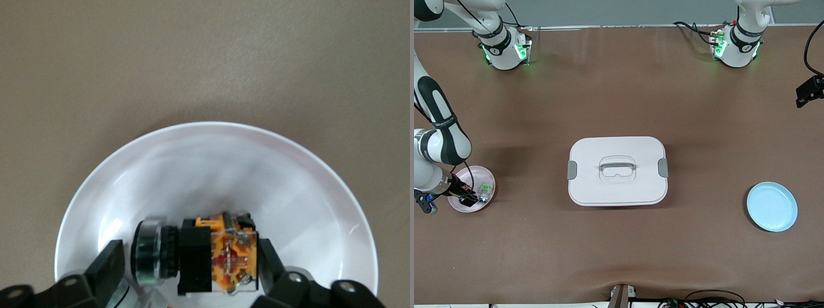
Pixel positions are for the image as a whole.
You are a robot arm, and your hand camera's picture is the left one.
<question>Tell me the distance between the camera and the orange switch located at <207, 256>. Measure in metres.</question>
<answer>0.132 m</answer>
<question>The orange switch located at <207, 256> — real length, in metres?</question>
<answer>0.068 m</answer>
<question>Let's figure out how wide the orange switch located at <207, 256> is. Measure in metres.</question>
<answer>0.039 m</answer>
